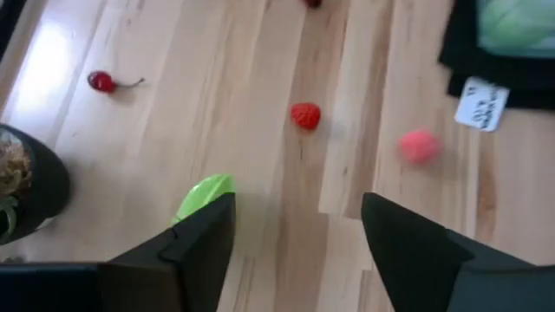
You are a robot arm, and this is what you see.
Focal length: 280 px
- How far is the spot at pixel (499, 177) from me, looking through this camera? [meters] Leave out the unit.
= 0.245
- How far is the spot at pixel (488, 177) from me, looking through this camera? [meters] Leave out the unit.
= 0.246
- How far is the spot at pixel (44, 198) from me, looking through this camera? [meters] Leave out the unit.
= 0.228
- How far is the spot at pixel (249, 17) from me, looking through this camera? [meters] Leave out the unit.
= 0.296
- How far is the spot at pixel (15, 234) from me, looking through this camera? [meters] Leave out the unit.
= 0.209
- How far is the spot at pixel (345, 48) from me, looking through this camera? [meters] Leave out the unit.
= 0.281
